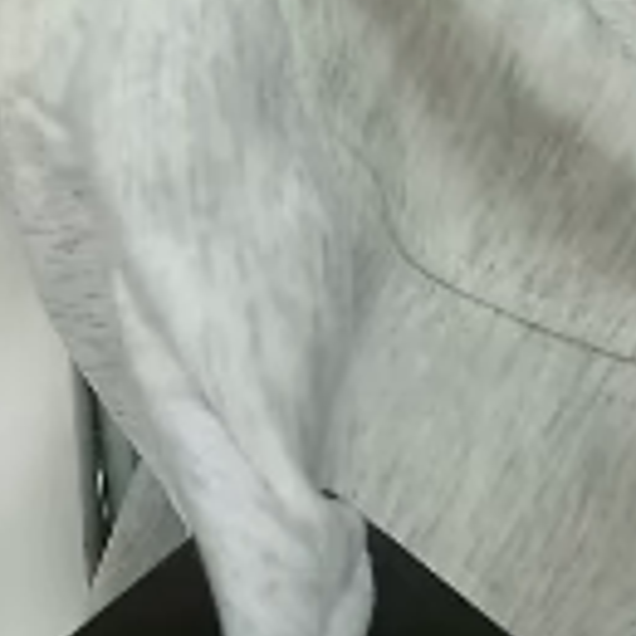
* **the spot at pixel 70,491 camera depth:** 512 millimetres
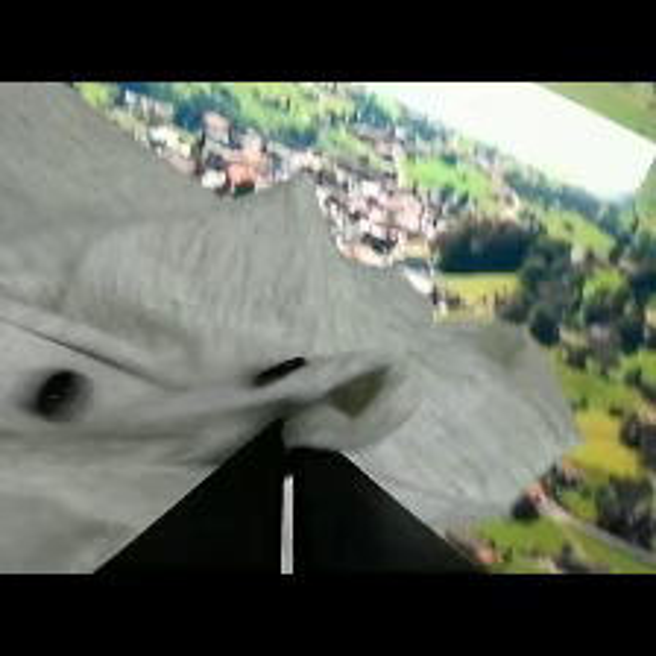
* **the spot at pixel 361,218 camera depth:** 395 millimetres
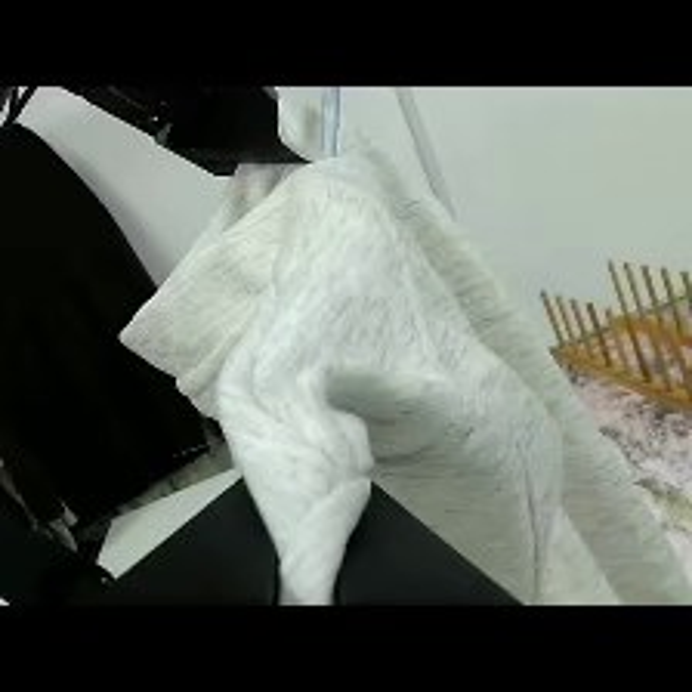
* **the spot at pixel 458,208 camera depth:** 1066 millimetres
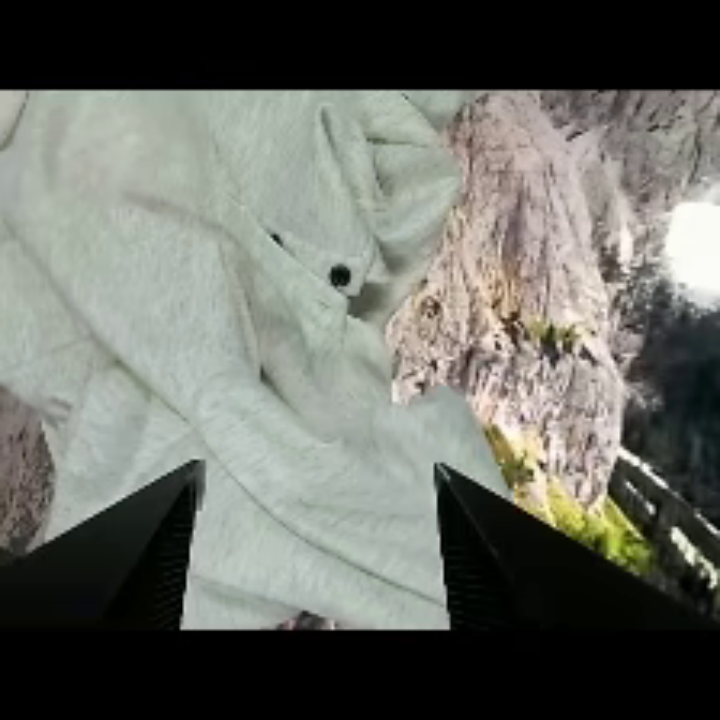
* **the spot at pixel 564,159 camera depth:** 463 millimetres
